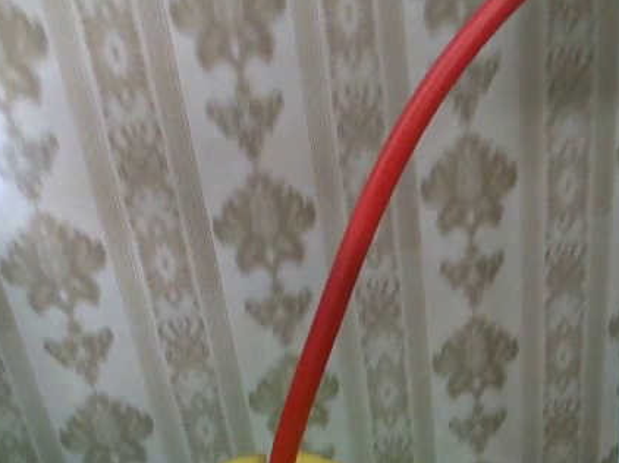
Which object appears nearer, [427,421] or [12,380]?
[12,380]

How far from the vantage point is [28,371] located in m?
0.378

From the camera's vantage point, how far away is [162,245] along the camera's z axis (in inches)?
14.64

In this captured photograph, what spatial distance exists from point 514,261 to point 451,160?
0.093 metres

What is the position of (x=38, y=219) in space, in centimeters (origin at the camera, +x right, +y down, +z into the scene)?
(-17.2, -0.8, 35.2)

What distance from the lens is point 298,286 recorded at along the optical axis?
39.8 centimetres

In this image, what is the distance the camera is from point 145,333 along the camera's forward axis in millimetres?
387

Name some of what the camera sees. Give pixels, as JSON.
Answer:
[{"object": "red cable", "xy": [371, 223]}]

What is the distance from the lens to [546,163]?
407 millimetres

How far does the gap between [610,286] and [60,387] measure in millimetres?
412

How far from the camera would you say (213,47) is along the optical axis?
34.5 cm

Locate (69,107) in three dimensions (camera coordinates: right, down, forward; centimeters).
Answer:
(-14.4, -7.4, 33.8)

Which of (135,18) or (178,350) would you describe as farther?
(178,350)

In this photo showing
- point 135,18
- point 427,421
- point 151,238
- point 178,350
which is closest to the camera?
point 135,18

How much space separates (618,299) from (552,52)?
7.72 inches

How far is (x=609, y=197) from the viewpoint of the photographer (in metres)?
0.423

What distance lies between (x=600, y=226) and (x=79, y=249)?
1.198 ft

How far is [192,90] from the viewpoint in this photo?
349 mm
